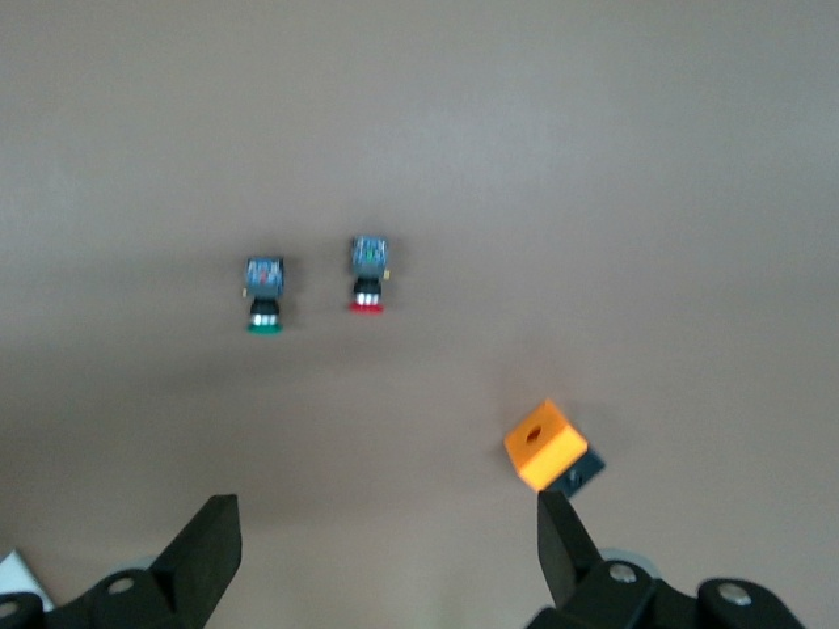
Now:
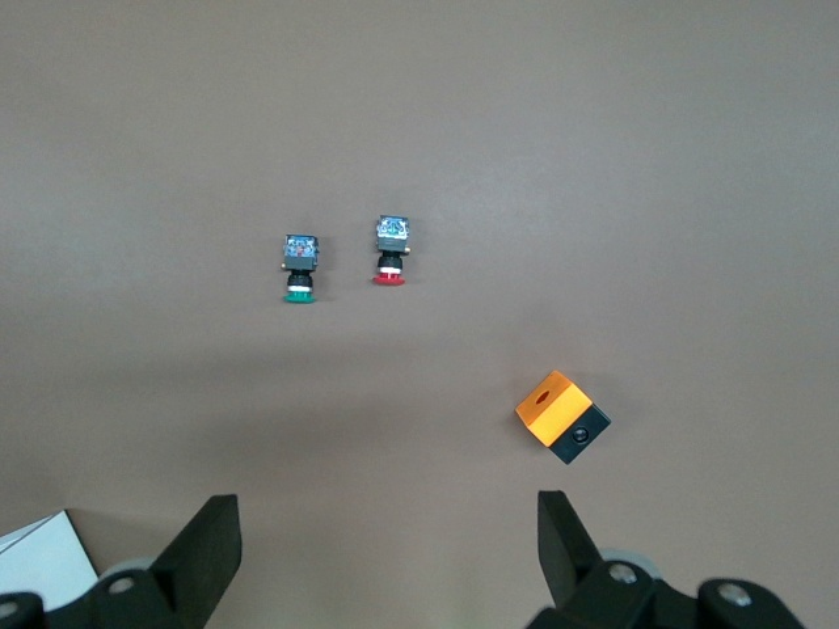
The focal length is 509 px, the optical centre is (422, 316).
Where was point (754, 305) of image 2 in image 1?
[762, 332]
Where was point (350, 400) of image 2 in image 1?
[325, 433]
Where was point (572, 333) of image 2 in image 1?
[566, 362]
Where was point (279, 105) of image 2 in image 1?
[233, 101]
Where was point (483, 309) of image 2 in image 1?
[470, 337]
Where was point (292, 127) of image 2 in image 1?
[250, 128]
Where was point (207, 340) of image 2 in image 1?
[163, 370]
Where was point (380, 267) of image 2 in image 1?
[356, 293]
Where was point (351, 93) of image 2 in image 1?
[320, 88]
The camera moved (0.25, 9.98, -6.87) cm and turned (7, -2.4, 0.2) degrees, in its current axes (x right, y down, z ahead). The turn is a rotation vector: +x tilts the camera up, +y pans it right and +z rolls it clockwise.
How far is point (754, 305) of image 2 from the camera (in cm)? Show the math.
In image 1: (762, 332)
Lens distortion: small
Without the rotation = (762, 332) rotated by (-7, 2.4, -0.2) degrees = (798, 395)
Disparity in y = 395 - 305 = 90 px
Pixels from centre = 395 - 316 = 79 px
Depth = (focal length * move down - pixels from centre * move ahead) / disparity = (509 * 9.98 - 79 * (-6.87)) / 90 = (5079.82 - (-542.73)) / 90 = 5622.55 / 90 = 62.5 cm
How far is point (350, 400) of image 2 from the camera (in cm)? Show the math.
In image 1: (325, 433)
Lens distortion: small
Without the rotation = (325, 433) rotated by (-7, 2.4, -0.2) degrees = (344, 500)
Disparity in y = 500 - 400 = 100 px
Pixels from centre = 500 - 316 = 184 px
Depth = (focal length * move down - pixels from centre * move ahead) / disparity = (509 * 9.98 - 184 * (-6.87)) / 100 = (5079.82 - (-1264.08)) / 100 = 6343.9 / 100 = 63.4 cm
